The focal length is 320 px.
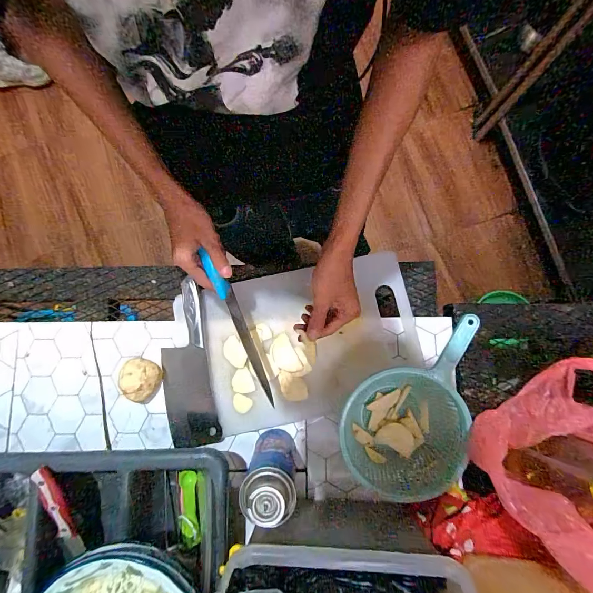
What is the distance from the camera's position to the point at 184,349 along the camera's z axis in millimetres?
544

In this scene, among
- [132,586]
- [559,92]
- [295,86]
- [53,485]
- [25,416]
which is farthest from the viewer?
[25,416]

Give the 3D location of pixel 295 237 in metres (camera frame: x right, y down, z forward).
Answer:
(-0.002, -0.097, 0.533)

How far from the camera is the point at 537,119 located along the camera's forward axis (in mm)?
504

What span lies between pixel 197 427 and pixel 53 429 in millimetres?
236

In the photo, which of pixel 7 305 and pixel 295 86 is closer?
pixel 295 86

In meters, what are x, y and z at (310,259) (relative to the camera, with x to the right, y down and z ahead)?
(0.025, -0.065, 0.560)

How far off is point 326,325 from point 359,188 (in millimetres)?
173

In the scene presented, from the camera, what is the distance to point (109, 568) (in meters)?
0.363

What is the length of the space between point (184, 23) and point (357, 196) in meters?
0.225

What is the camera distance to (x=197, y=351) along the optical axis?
1.770ft

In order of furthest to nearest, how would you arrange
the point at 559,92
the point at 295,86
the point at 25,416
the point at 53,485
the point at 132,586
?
the point at 25,416, the point at 559,92, the point at 53,485, the point at 132,586, the point at 295,86

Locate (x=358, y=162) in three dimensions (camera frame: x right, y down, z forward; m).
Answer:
(0.071, -0.154, 0.370)

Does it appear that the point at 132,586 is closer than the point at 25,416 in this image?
Yes

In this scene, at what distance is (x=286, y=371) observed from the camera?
53.5 centimetres

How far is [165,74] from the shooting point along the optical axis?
11.62 inches

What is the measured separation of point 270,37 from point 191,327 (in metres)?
0.413

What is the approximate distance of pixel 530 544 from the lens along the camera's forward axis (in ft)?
1.351

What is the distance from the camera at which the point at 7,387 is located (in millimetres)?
545

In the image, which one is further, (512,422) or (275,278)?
(275,278)

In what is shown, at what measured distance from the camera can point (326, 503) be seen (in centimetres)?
50.3

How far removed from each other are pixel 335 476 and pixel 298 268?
0.349 meters

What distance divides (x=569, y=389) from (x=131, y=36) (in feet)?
1.930
